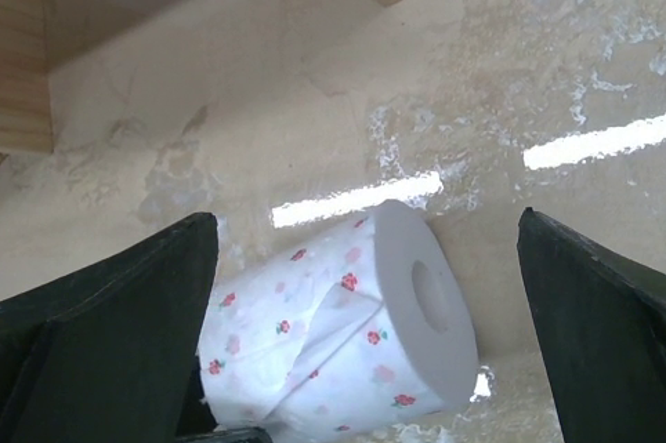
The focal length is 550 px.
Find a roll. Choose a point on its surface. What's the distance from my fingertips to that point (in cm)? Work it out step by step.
Where the fingertips would meet: at (365, 223), depth ≈ 14.9 cm
Roll: at (346, 338), depth ≈ 24.8 cm
Ahead = object depth - fingertip depth = 24.8 - 14.9 = 9.9 cm
Right of the fingertips ≈ -1.0 cm
Down from the fingertips ≈ 6.5 cm
Straight-line distance = sqrt(ahead^2 + right^2 + down^2) = sqrt(9.9^2 + (-1.0)^2 + 6.5^2) = 11.9 cm
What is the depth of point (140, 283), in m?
0.101
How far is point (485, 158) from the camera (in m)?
0.332
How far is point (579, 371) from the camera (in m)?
0.104
